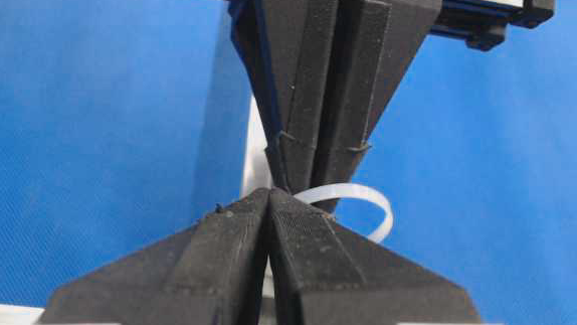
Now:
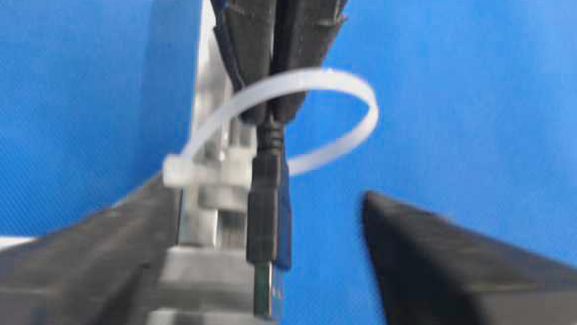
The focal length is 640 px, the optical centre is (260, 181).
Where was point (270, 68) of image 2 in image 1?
[310, 182]
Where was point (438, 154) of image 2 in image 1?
[441, 262]
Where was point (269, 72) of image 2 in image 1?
[309, 185]
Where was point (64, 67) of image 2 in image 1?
[128, 177]
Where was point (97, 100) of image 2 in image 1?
[154, 204]
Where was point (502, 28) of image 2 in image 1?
[493, 160]
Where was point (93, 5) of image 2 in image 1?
[154, 127]
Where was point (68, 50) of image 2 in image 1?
[132, 163]
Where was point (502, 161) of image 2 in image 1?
[495, 270]
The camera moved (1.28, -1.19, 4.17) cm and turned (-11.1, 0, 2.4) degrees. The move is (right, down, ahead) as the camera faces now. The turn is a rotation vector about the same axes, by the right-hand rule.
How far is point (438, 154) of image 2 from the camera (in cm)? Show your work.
Match in image 1: (441, 262)
Lens distortion: small
Without the rotation = (441, 262) rotated by (11.1, 0, -2.4) degrees = (441, 130)
Disparity in y = 130 - 154 = -24 px
Pixels from centre = 130 - 181 = -51 px
Depth = (focal length * move down - pixels from centre * move ahead) / disparity = (640 * (-1.19) - (-51) * 4.17) / (-24) = (-761.6 - (-212.67)) / (-24) = -548.93 / (-24) = 22.9 cm
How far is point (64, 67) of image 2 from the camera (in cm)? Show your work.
Match in image 1: (128, 177)
Lens distortion: small
Without the rotation = (128, 177) rotated by (11.1, 0, -2.4) degrees = (123, 57)
Disparity in x = 123 - 64 = 59 px
Pixels from centre = 123 - 260 = -137 px
Depth = (focal length * move right - pixels from centre * move ahead) / disparity = (640 * 1.28 - (-137) * 4.17) / 59 = (819.2 - (-571.29)) / 59 = 1390.49 / 59 = 23.6 cm
